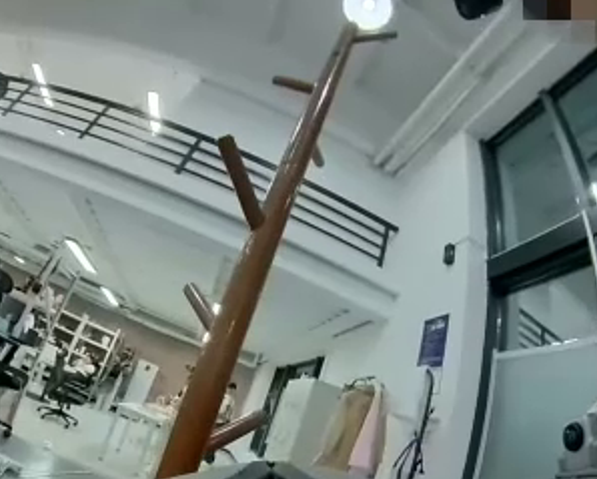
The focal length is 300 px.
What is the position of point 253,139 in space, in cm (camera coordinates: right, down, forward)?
(-56.8, -132.4, 398.9)

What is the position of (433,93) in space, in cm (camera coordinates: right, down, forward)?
(155.9, -174.3, 341.6)

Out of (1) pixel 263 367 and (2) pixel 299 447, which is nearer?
(2) pixel 299 447

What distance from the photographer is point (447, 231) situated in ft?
9.376

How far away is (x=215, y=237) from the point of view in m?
2.870

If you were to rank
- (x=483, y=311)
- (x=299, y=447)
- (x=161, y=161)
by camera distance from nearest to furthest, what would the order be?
(x=483, y=311) < (x=299, y=447) < (x=161, y=161)

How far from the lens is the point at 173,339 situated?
606.2cm

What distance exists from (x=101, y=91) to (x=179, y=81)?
5.262 ft

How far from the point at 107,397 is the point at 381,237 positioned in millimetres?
6365

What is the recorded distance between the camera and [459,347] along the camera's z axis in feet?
6.536

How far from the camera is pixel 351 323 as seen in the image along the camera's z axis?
3814mm

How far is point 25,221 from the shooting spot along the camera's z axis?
4362 millimetres

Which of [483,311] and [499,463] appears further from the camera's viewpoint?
[483,311]

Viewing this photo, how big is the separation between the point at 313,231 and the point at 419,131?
6.531 ft

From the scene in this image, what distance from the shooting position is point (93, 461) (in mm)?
2363

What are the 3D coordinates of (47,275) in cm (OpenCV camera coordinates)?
(-223.2, 20.8, 218.3)

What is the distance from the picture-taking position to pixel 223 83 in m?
4.328

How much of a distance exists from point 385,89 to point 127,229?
3.832m

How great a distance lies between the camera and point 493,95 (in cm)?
304.1

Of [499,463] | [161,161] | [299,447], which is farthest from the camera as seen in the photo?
[161,161]

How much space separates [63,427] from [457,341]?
16.398ft

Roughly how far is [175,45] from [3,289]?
12.872ft

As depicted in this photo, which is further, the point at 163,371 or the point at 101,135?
the point at 163,371
